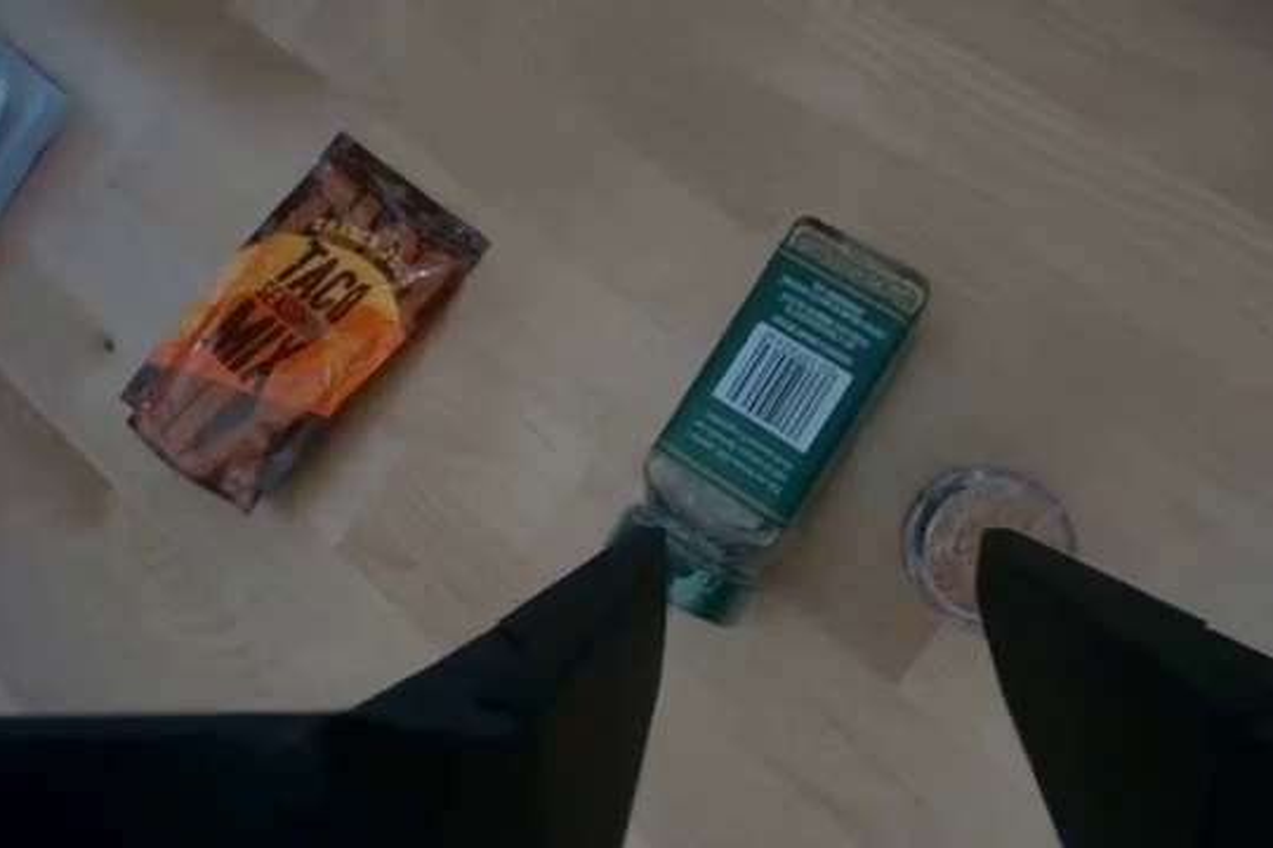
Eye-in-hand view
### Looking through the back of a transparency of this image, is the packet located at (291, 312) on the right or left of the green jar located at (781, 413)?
Right.

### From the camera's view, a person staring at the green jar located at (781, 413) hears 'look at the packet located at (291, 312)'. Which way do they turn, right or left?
Left.

